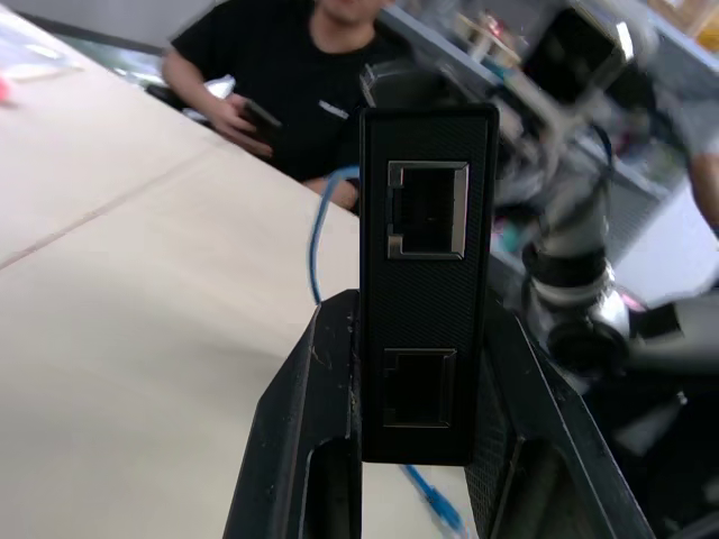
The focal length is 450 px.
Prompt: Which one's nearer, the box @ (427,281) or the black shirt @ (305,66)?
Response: the box

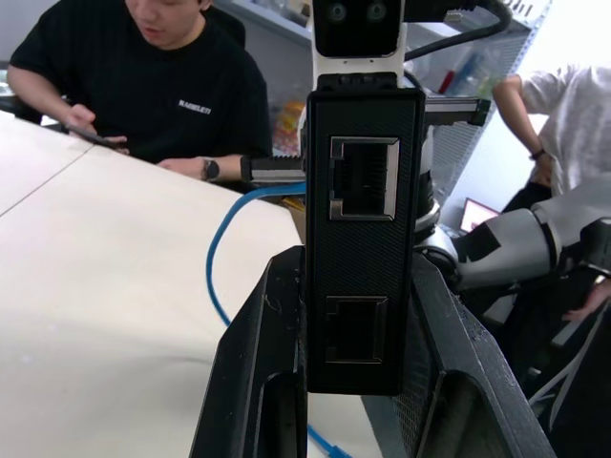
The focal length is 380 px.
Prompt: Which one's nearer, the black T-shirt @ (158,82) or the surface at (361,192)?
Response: the surface at (361,192)

